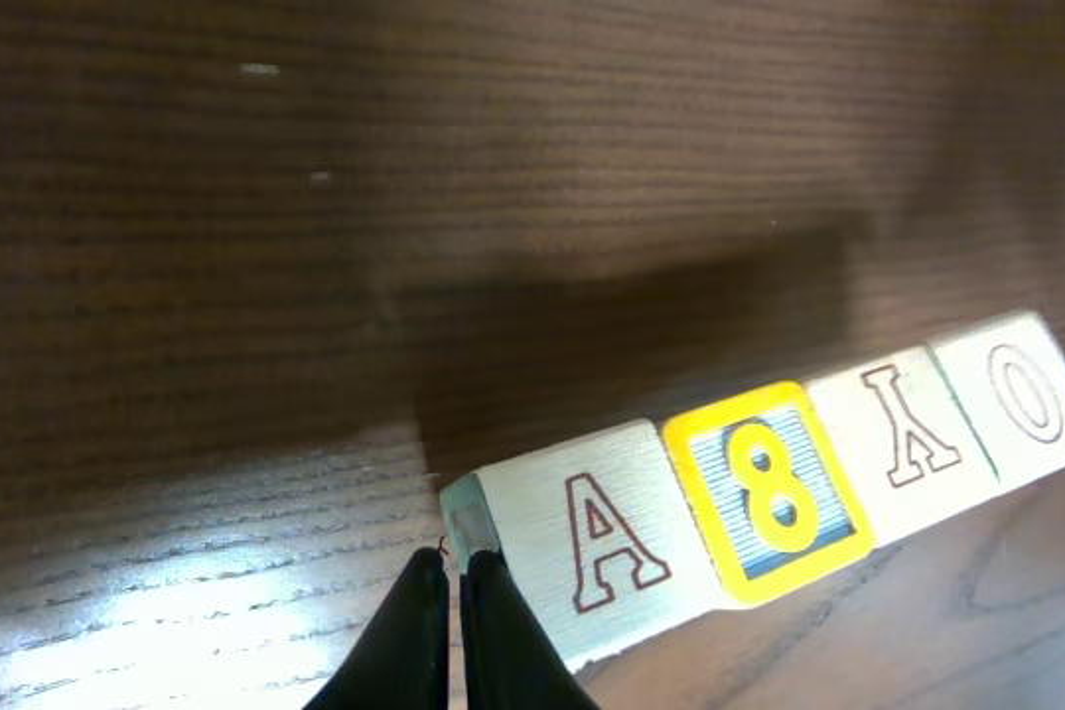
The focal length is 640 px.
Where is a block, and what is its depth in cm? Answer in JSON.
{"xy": [916, 464], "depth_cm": 10.9}
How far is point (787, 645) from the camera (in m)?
0.187
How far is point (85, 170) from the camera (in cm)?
9.0
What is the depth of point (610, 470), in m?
0.095
